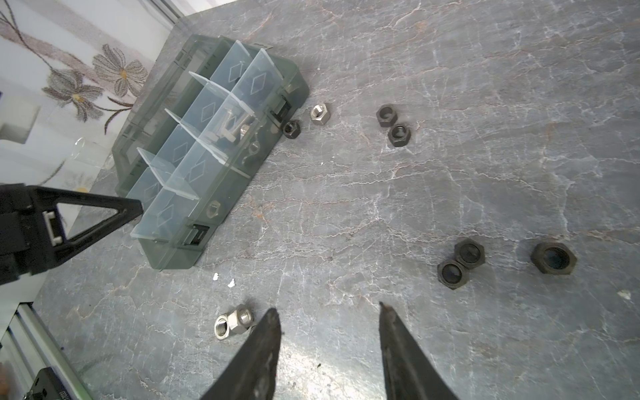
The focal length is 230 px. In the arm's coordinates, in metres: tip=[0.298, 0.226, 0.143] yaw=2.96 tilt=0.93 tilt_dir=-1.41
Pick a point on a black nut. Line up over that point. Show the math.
Black nut: pixel (554, 259)
Spot straight below the gripper: (387, 304)
Error right in the image ≈ 0.126 m
Error up in the image ≈ 0.029 m
Image right, in the arm's axes = (cos(yaw), sin(yaw)) = (cos(2.96), sin(2.96)) = (-0.984, 0.181)
Image up, in the arm's axes = (-sin(yaw), cos(yaw)) = (-0.181, -0.984)
Move = error right * image right + error up * image up = 0.126 * (-0.984, 0.181) + 0.029 * (-0.181, -0.984) = (-0.129, -0.006) m
Goal = tip + move = (0.298, 0.226) + (-0.129, -0.006) = (0.169, 0.220) m
Distance to move = sqrt((-0.129)^2 + (-0.006)^2) = 0.129 m
Lined up before moving (within 0.02 m)? 0.129 >= 0.02, so no
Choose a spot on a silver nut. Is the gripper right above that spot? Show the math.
Silver nut: pixel (321, 114)
Spot straight below the gripper: (387, 304)
Error right in the image ≈ -0.062 m
Error up in the image ≈ 0.215 m
Image right, in the arm's axes = (cos(yaw), sin(yaw)) = (cos(2.96), sin(2.96)) = (-0.984, 0.181)
Image up, in the arm's axes = (-sin(yaw), cos(yaw)) = (-0.181, -0.984)
Move = error right * image right + error up * image up = -0.062 * (-0.984, 0.181) + 0.215 * (-0.181, -0.984) = (0.022, -0.223) m
Goal = tip + move = (0.298, 0.226) + (0.022, -0.223) = (0.320, 0.003) m
Distance to move = sqrt(0.022^2 + (-0.223)^2) = 0.224 m
Lined up (within 0.02 m)? 0.224 >= 0.02, so no
